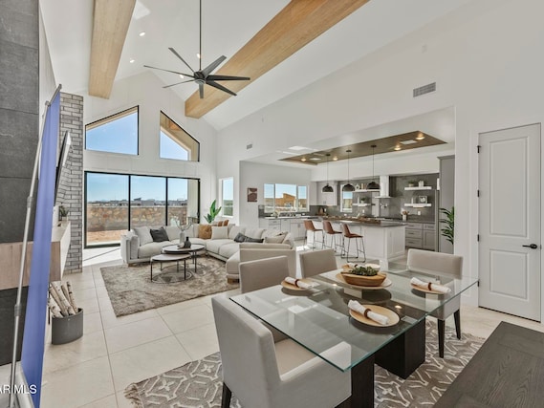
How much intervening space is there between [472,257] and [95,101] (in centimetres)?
894

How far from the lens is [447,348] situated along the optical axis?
8.36 feet

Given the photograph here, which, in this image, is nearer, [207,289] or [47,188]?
[47,188]

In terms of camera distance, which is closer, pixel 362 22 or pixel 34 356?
pixel 34 356

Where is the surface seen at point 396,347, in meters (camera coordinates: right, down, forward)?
(1.03, 1.18, 2.15)

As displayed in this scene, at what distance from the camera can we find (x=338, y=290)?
2134mm

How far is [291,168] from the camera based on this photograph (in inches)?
395

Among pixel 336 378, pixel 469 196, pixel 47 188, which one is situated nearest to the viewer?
pixel 336 378

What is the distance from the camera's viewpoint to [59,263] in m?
2.39

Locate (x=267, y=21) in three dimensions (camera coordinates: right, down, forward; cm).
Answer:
(-8, -312, 447)

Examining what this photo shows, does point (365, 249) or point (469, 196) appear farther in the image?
point (365, 249)

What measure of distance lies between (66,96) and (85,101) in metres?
1.61

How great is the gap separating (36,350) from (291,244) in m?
3.85

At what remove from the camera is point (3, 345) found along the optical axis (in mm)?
2302

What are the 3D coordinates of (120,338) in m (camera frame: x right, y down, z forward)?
(-1.62, 1.45, 2.83)

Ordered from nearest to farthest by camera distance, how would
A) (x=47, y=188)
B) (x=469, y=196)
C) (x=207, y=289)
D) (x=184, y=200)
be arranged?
1. (x=47, y=188)
2. (x=469, y=196)
3. (x=207, y=289)
4. (x=184, y=200)

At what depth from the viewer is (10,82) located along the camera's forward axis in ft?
7.68

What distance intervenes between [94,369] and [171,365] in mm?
654

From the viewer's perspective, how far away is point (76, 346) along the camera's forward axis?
2681 millimetres

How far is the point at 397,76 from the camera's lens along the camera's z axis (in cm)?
430

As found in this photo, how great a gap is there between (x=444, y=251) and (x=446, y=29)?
370cm

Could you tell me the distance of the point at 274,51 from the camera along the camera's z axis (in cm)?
448

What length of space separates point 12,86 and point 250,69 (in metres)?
3.73
